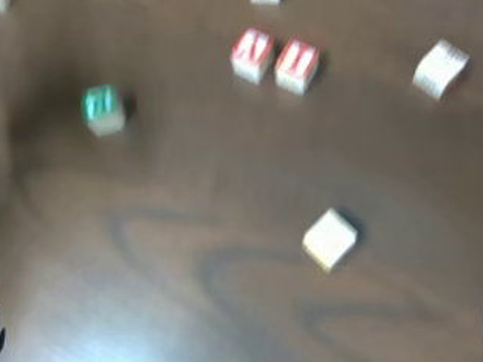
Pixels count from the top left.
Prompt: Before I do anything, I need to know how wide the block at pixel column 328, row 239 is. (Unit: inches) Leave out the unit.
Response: 1.5

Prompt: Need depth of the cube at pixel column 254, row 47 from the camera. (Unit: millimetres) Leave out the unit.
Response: 476

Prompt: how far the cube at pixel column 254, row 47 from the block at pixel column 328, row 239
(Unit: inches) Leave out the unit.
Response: 7.5

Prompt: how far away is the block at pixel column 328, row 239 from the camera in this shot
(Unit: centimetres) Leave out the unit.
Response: 39.7

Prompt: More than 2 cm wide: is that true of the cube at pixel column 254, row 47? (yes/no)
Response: yes

